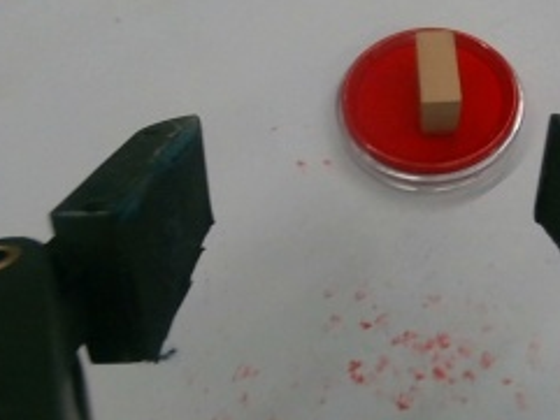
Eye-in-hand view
[request] For this image, determine the depth of the small tan wooden block at (435, 40). A rough figure will do.
[reply] Seen from the camera, the small tan wooden block at (435, 40) lies at a depth of 8 in.
